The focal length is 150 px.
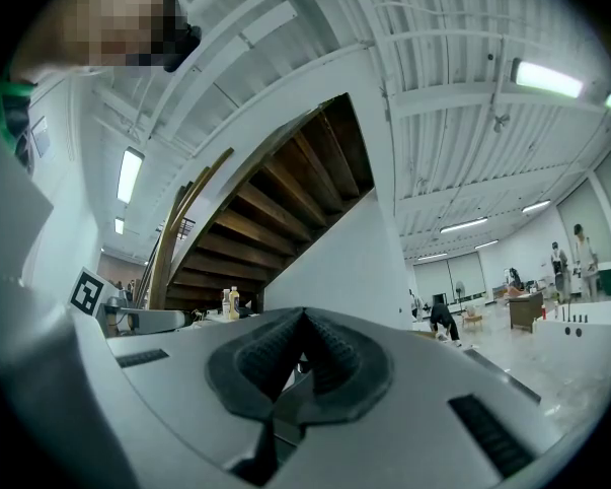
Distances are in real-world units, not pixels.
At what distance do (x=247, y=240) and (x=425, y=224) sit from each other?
12.808 ft

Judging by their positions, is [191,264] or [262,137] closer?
[262,137]

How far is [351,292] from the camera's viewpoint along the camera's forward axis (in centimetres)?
165.0

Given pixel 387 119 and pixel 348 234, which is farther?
pixel 348 234

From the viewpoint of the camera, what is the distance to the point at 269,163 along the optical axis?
3.276ft

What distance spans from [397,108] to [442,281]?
261.19 inches

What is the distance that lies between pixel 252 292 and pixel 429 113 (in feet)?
9.969

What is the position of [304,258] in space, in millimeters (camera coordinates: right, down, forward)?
(-14, 183, 2034)

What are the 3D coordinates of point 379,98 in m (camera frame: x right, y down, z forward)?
(0.499, -0.975, 0.716)

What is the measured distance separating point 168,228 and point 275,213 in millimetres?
1159

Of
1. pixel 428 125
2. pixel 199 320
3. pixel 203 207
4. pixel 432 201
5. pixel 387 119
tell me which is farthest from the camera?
pixel 432 201

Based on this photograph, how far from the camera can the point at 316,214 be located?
5.448ft

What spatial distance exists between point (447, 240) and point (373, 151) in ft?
15.509

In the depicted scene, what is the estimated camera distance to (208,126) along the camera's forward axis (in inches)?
42.33

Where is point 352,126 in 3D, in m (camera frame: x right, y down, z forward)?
(0.410, -1.034, 1.096)

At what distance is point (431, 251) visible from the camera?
454.0 centimetres

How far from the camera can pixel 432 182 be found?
1.796 meters

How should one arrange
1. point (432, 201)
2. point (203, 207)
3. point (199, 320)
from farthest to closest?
point (432, 201) → point (203, 207) → point (199, 320)

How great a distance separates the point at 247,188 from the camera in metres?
1.096

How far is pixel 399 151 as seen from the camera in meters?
1.130

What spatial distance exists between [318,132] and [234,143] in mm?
693

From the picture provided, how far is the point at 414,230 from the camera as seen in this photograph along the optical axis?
3520mm

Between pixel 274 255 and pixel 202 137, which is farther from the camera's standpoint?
pixel 274 255
